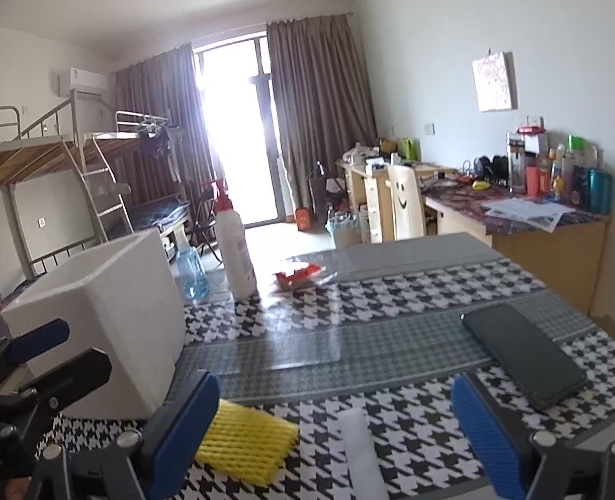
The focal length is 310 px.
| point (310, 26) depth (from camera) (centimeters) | 321.1 |
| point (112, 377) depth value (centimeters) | 23.9 |
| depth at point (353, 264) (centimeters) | 55.5 |
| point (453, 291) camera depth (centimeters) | 40.8 |
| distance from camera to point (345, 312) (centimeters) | 40.8 |
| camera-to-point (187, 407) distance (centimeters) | 8.4 |
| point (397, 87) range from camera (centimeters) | 256.6 |
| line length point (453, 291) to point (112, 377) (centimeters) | 44.4 |
